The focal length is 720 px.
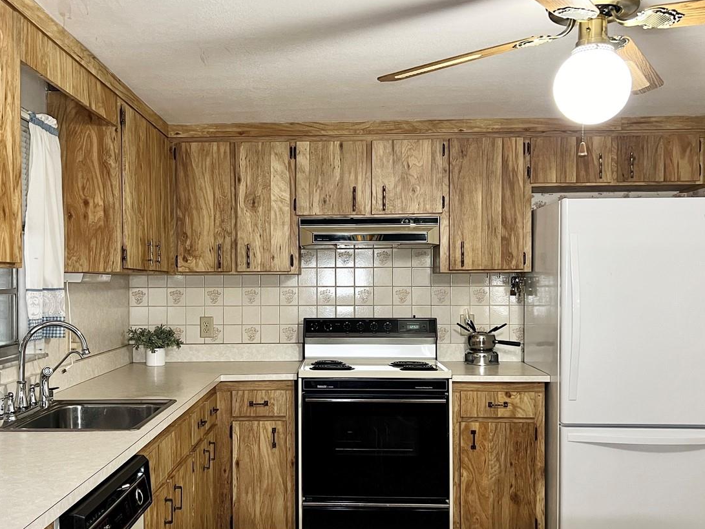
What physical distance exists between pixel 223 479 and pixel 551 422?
167cm

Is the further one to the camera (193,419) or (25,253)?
(193,419)

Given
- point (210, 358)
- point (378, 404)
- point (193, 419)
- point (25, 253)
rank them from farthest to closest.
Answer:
point (210, 358) > point (378, 404) > point (193, 419) > point (25, 253)

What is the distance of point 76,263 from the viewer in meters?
2.98

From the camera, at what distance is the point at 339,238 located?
3953 mm

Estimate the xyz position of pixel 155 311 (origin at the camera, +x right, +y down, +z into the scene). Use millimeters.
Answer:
(-1203, 288, 4307)

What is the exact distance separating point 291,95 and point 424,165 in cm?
94

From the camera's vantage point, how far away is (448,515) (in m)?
3.65

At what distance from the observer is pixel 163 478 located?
2.54m

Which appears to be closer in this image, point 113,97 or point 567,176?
point 113,97

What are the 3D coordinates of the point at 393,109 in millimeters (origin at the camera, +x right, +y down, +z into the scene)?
(203, -772, 3641)

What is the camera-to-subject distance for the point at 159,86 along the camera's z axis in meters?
3.16

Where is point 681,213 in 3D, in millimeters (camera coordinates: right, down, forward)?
(1482, -228, 3361)

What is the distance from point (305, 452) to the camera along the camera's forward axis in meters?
3.67

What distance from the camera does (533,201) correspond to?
432cm

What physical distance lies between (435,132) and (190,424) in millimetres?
2025

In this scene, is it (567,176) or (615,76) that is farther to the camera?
(567,176)

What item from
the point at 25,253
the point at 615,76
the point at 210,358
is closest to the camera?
the point at 615,76

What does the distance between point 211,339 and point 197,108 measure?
4.69 ft

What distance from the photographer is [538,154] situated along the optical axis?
398cm

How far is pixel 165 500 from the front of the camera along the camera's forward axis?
2.53m

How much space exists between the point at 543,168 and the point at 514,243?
0.43 m

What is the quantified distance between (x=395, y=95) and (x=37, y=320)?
185 cm
